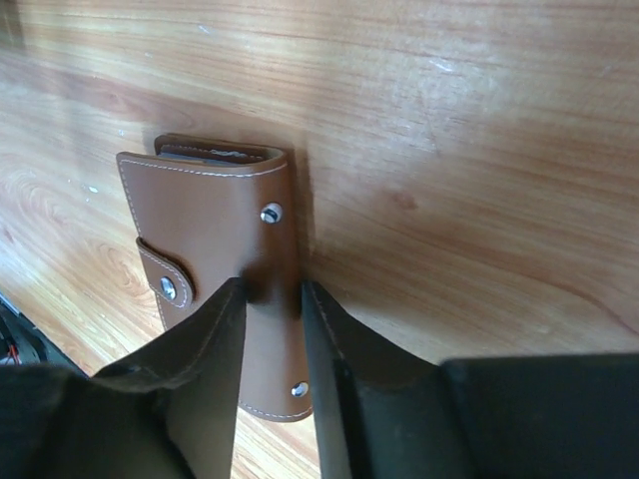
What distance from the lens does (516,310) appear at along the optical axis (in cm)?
11.1

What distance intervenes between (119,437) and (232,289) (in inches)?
3.27

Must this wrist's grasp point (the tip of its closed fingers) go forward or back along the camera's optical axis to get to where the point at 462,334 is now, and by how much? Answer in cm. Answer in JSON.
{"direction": "back", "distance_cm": 2.5}

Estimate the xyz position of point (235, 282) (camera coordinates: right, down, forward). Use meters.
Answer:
(-0.027, 0.014, 0.133)

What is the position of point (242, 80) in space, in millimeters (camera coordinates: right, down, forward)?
(-24, -50, 131)

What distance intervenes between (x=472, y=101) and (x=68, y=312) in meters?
0.345

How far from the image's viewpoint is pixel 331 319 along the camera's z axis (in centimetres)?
10.3

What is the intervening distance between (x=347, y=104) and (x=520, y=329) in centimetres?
7.3

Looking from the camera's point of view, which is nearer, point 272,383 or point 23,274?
point 272,383

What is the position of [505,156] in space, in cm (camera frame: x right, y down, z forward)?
(4.1, -1.8, 9.8)

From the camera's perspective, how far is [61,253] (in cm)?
28.5

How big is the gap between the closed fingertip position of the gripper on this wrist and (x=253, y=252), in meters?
0.019

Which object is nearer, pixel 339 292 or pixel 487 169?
pixel 487 169

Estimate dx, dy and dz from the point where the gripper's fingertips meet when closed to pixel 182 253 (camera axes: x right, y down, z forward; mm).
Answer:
(-31, -12, 8)

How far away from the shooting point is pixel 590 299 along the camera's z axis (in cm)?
10.0

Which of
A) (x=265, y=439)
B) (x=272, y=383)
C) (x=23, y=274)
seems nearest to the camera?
(x=272, y=383)

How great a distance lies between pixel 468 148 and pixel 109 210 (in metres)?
0.186

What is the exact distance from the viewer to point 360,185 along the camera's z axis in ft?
0.402

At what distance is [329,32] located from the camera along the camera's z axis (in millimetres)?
109

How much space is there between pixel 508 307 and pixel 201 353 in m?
0.077

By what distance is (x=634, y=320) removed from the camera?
0.097m

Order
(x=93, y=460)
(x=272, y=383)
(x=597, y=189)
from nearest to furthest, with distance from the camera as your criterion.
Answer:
(x=93, y=460), (x=597, y=189), (x=272, y=383)

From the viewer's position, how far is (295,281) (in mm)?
141

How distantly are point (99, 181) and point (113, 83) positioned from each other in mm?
60

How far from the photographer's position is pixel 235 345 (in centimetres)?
11.1

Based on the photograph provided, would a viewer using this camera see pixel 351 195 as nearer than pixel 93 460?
No

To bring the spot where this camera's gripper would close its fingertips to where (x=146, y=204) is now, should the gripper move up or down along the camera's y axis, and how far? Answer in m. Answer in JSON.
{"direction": "up", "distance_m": 0.030}
